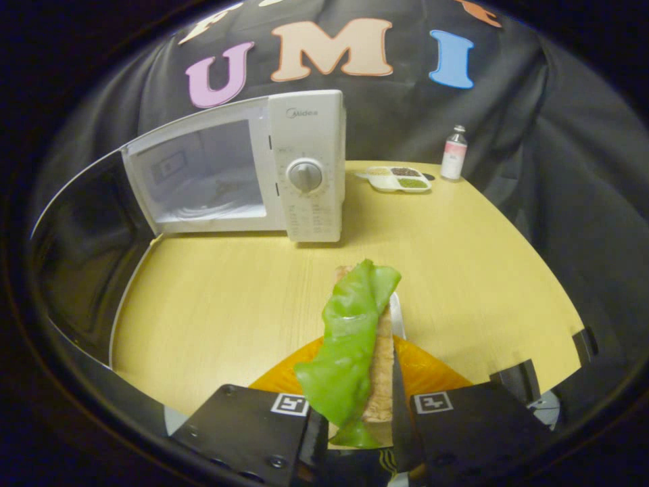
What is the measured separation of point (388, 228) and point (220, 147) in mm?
332

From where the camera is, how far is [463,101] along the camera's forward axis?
0.456 m

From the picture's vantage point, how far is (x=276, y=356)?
21.7 centimetres

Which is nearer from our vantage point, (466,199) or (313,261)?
(313,261)

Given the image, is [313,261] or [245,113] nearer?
[245,113]

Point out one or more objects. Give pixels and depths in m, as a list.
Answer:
- table [228, 305]: 0.278 m
- microwave [303, 168]: 0.255 m
- food [356, 338]: 0.096 m

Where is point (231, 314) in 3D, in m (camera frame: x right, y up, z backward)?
(-0.131, -0.108, -0.265)

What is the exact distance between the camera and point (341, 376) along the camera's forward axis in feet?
0.246

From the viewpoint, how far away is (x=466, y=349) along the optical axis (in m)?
0.189

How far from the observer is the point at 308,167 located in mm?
254

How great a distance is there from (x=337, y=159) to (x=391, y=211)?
0.219m

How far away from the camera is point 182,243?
39.9 cm

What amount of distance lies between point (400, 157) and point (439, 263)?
20.76 inches

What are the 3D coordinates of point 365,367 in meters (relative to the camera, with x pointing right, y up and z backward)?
(0.016, -0.063, -0.081)

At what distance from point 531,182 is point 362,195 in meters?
0.737

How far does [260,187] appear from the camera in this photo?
1.022ft

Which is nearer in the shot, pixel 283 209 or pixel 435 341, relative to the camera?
pixel 435 341

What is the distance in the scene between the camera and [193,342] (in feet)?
0.753
